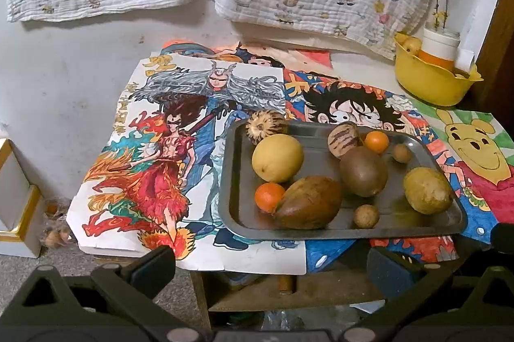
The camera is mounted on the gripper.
Question: how wide would u say the yellow-green round fruit at x=278, y=156 is
Roughly is fine.
Answer: 6 cm

Question: Need depth of the grey metal tray from the camera. Roughly is fine.
Answer: 31 cm

Question: What's the depth of the yellow bowl in this frame? Roughly is fine.
Answer: 51 cm

